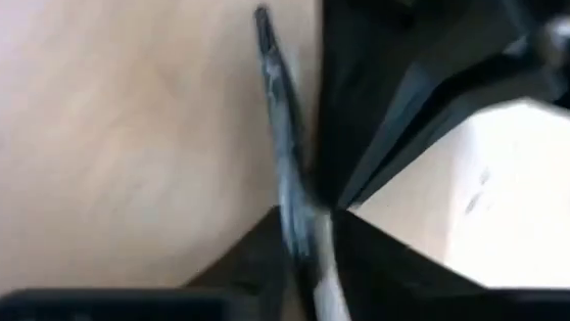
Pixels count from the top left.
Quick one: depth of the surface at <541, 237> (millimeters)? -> 177 mm
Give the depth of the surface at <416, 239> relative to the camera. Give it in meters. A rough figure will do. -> 0.13 m
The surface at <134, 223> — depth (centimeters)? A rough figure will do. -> 8 cm
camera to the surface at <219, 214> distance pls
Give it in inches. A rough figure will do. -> 4 in
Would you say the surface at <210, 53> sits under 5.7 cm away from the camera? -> no
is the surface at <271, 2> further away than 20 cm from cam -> no
